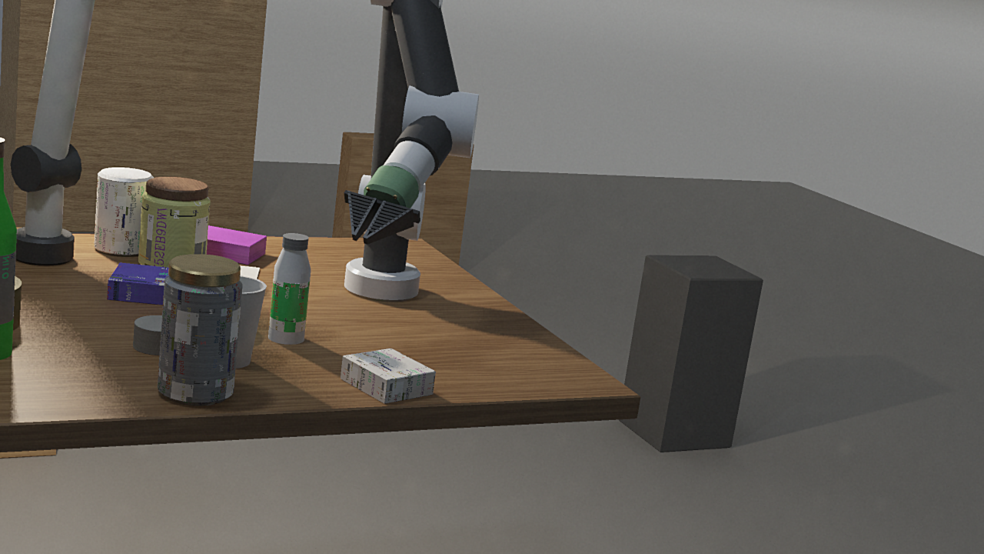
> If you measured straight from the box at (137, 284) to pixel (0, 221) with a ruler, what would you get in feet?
1.0
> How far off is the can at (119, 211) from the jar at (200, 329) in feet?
1.8
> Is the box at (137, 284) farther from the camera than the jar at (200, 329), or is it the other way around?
box
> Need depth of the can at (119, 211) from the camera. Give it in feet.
6.0
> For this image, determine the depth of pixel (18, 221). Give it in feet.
15.2
